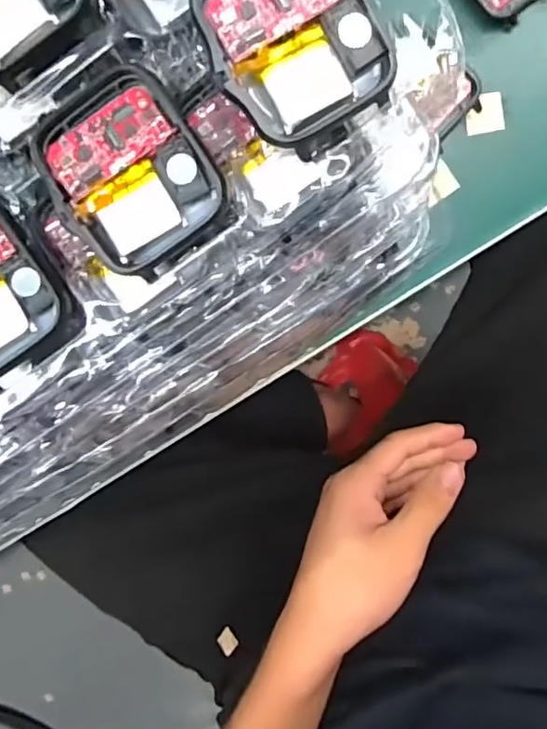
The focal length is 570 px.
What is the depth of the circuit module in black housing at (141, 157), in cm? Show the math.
Edge pixels: (75, 98), (186, 249)
Actual span ~ 4.6 cm
Span in the image = sqrt((186 - 75)**2 + (249 - 98)**2) = 187 px
Distance from the camera = focal length * actual span / span in the image = 570 * 4.6 / 187 = 14.0 cm
